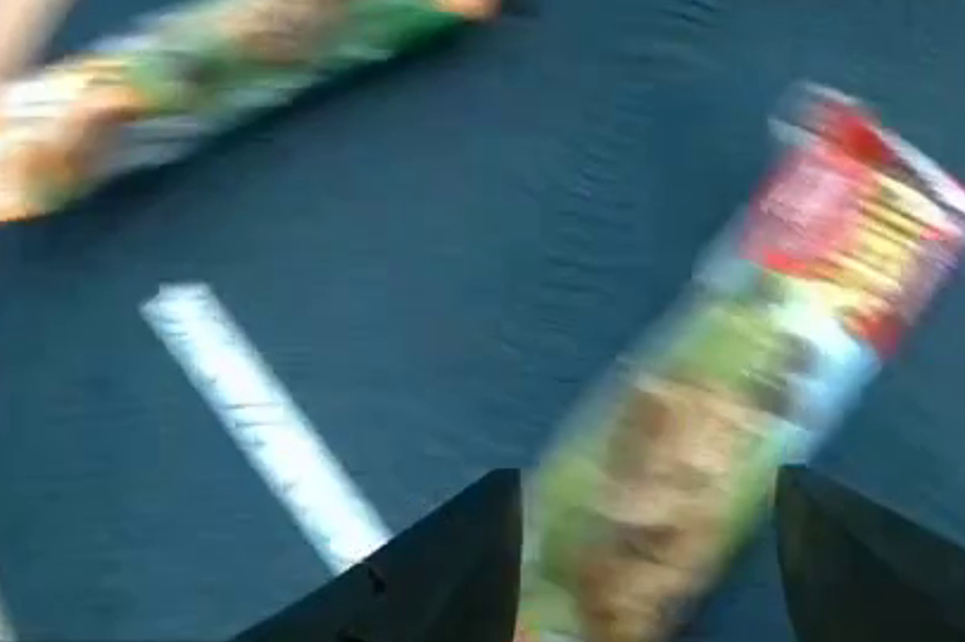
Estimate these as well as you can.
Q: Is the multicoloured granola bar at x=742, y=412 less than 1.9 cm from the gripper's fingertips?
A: No.
